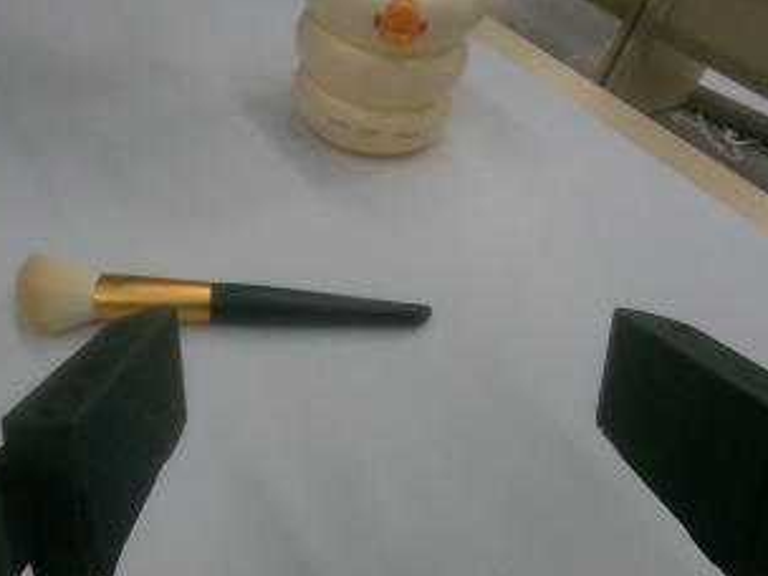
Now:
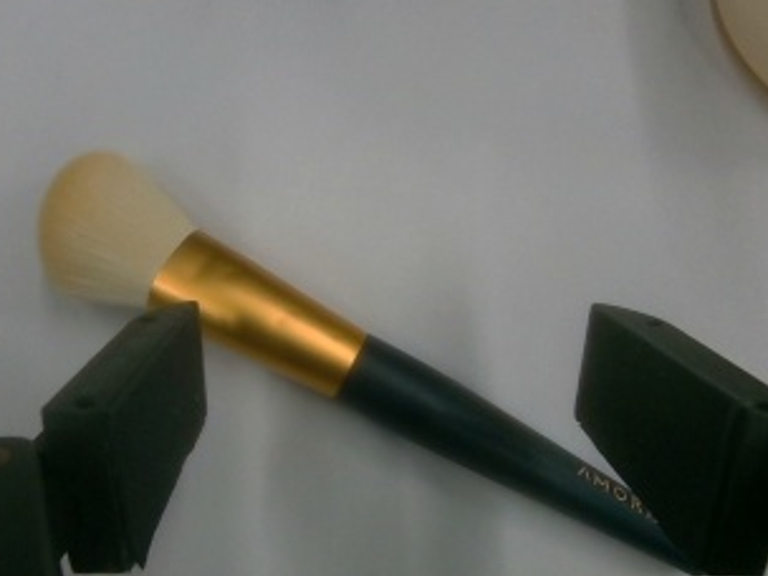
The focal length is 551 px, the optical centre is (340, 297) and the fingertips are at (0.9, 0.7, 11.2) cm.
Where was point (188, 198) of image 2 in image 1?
[89, 264]
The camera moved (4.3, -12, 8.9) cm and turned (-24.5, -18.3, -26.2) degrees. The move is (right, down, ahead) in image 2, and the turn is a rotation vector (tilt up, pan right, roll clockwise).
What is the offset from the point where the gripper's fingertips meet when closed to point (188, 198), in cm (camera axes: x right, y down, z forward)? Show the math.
Match in image 1: (89, 264)
Lens distortion: small
Without the rotation = (89, 264) rotated by (24.5, 18.3, 26.2) degrees = (353, -56)
Shift in y = -56 − 198 = -254 px
Pixels from centre = -56 − 297 = -353 px
Depth = (focal length × move down − pixels from centre × move ahead) ÷ shift = (551 × (-12) − (-353) × 8.9) ÷ (-254) = (-6612 − (-3141.7)) ÷ (-254) = -3470.3 ÷ (-254) = 13.7 cm
Right of the camera = (x − centre x) × depth ÷ focal length = (188 − 340) × 13.7 ÷ 551 = -3.8 cm
Down from the camera = (y − centre y) × depth ÷ focal length = (198 − 297) × 13.7 ÷ 551 = -2.5 cm
From the fingertips = (right, down, depth) − fingertips = (-3.8, -2.5, 13.7) − (0.9, 0.7, 11.2) = (-4.7, -3.2, 2.5) cm
Between the fingers? no
